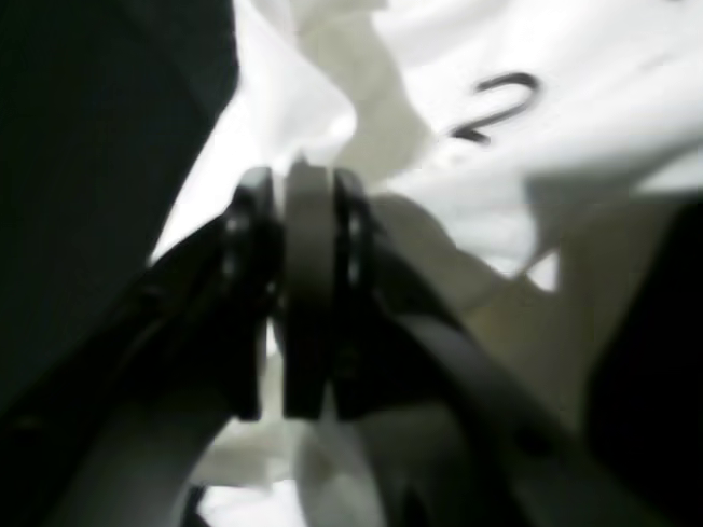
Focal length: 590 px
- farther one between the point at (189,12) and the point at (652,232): point at (189,12)
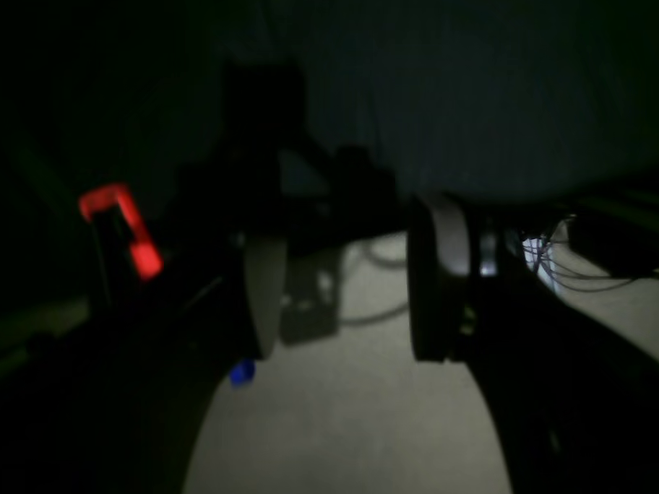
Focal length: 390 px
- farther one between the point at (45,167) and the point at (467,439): point at (467,439)
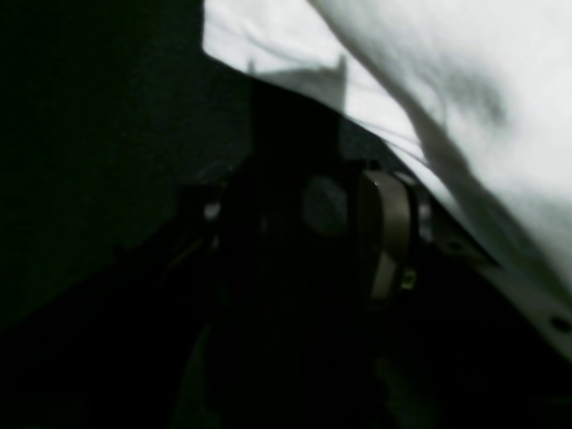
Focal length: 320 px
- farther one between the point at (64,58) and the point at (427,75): point at (64,58)
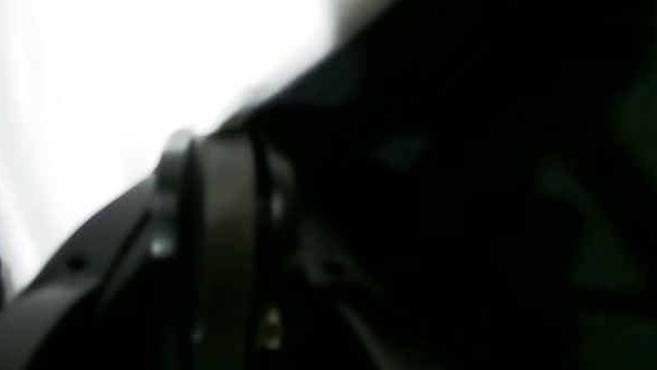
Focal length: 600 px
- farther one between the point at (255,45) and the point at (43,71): point at (43,71)
